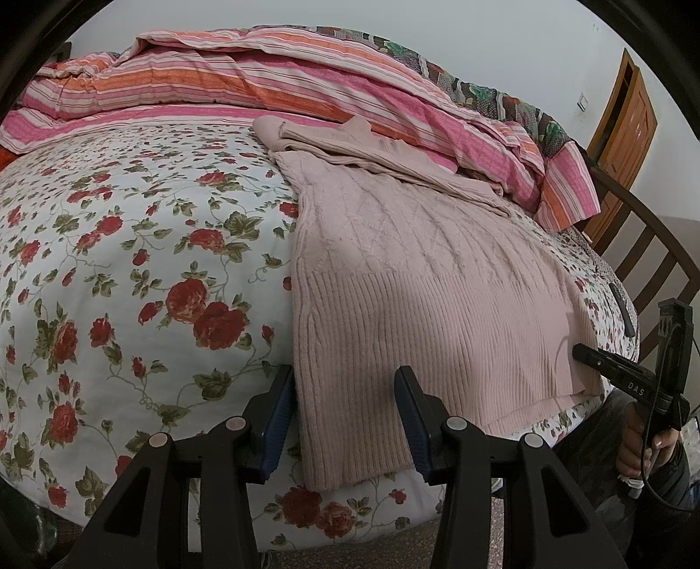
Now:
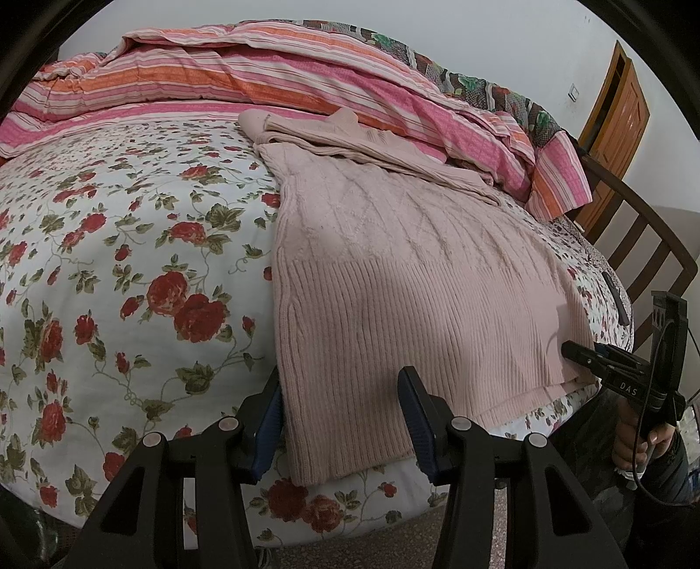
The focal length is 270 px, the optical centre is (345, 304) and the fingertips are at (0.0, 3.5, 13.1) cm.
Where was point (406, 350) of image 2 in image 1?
[419, 362]
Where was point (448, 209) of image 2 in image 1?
[460, 221]
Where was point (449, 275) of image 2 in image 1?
[462, 288]
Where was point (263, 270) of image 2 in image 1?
[282, 280]
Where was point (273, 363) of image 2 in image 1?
[289, 369]
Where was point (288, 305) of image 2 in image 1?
[307, 316]
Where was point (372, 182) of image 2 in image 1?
[387, 194]
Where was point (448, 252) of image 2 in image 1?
[461, 265]
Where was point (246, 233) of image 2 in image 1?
[265, 242]
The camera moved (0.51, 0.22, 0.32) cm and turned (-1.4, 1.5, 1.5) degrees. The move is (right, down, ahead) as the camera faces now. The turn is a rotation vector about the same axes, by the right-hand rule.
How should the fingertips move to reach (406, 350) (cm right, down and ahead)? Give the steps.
In image 1: (419, 362)
Lens distortion: small
Corrected for the turn = (419, 362) rotated by (1.4, -1.5, -1.5) degrees = (413, 353)
Disparity in x = 413 - 406 = 7 px, too small to triangulate
Estimated depth ≈ 13.0 cm
Right of the camera = (x - centre x) * depth / focal length = (406 - 345) * 13.0 / 270 = 2.9 cm
Down from the camera = (y - centre y) * depth / focal length = (350 - 304) * 13.0 / 270 = 2.2 cm
From the fingertips = (right, down, depth) - fingertips = (2.9, 2.2, 13.0) - (0.0, 3.5, 13.1) = (2.9, -1.3, -0.1) cm
Would closing now pinch that exact spot? maybe
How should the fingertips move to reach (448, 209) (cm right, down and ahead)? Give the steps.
In image 1: (460, 221)
Lens distortion: too large to triangulate
Estimated depth ≈ 23.4 cm
Right of the camera ≈ 9.8 cm
Down from the camera ≈ -9.1 cm
From the fingertips = (right, down, depth) - fingertips = (9.8, -9.1, 23.4) - (0.0, 3.5, 13.1) = (9.8, -12.6, 10.3) cm
Would closing now pinch that exact spot? no
